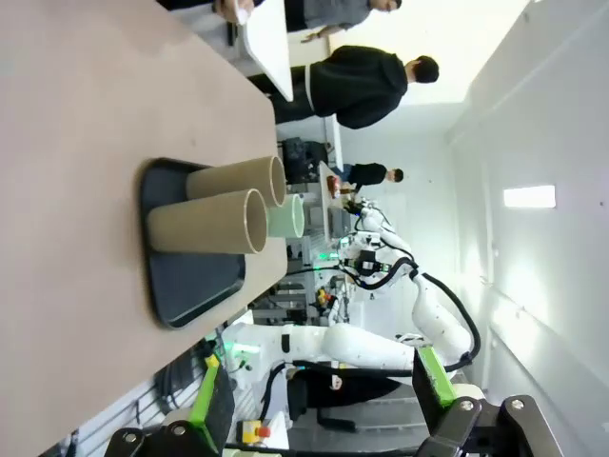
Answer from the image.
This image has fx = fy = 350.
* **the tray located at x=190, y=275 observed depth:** 0.57 m
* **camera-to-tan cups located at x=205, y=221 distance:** 0.43 m
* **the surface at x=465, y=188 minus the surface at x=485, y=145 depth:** 0.91 m
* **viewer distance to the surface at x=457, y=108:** 4.00 m
